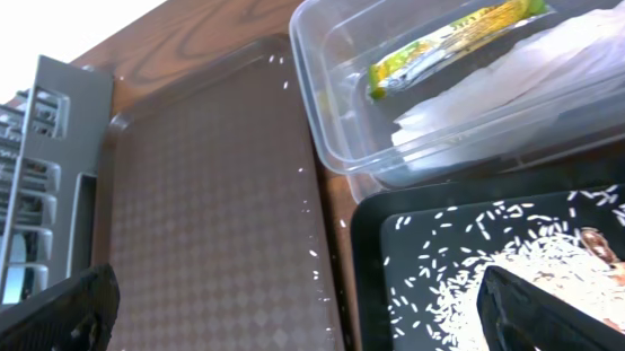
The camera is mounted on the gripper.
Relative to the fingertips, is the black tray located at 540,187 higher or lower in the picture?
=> Higher
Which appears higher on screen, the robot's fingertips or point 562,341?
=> The robot's fingertips
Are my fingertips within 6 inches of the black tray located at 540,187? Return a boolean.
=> False
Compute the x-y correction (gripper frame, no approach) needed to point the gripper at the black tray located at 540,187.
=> 6.4 inches right and 1.7 inches down
